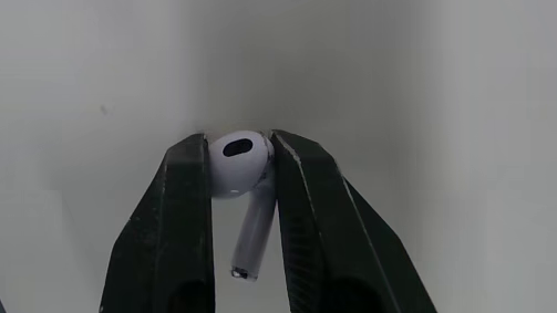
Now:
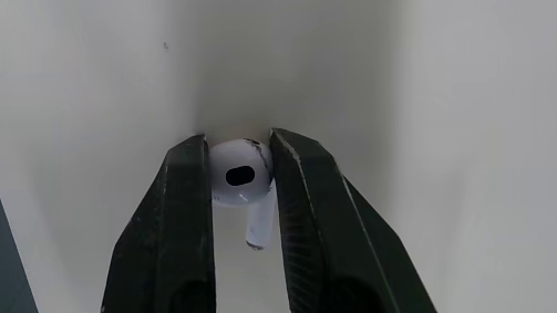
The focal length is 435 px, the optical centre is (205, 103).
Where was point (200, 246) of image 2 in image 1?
on the gripper
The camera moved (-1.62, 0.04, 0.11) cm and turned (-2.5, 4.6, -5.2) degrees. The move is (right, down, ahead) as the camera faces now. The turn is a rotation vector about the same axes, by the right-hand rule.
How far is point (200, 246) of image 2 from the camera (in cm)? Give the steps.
Match in image 1: it moves with the camera, so can't triangulate
Depth by eye ≈ 6.4 cm
